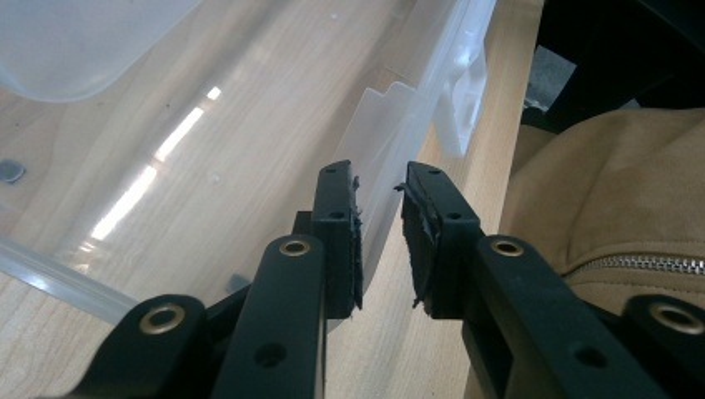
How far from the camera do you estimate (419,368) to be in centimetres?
18.8

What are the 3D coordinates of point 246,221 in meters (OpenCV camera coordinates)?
(-0.056, 0.012, 0.192)

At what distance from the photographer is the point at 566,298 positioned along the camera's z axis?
6.2cm

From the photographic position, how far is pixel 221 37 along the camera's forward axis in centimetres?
23.7

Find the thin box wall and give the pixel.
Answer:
(378, 150)

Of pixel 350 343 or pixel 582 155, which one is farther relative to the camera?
pixel 582 155

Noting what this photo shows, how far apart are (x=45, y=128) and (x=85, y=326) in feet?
0.340

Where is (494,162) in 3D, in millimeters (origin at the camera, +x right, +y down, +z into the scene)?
(104, -28, 264)

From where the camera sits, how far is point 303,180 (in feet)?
0.696

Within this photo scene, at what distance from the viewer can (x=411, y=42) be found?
0.289 metres

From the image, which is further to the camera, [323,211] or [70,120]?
[70,120]

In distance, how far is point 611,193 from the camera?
8.66 inches

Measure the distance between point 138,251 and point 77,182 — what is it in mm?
48

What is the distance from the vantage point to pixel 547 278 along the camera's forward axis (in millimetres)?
67

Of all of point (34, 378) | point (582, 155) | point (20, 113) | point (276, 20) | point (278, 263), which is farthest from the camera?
point (582, 155)

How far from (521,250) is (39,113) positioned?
0.231m

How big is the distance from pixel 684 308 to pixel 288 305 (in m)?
0.068

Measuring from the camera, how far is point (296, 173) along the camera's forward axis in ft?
0.697
